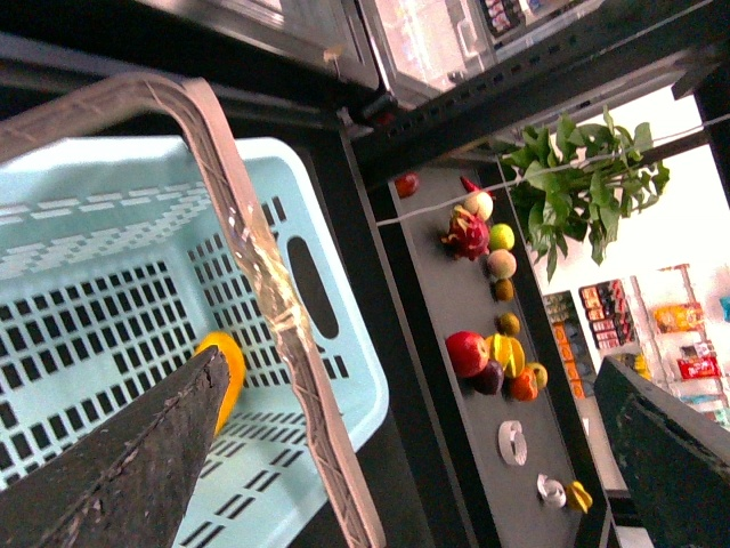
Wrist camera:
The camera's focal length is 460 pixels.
**Along the horizontal axis of the image, is the basket at (104, 240) left or right of the handle at (257, 262)?**
Left

**quick depth q: does the basket at (104, 240) need to go farther from the cam or closer to the cam to get to the handle at (257, 262)?**
Closer

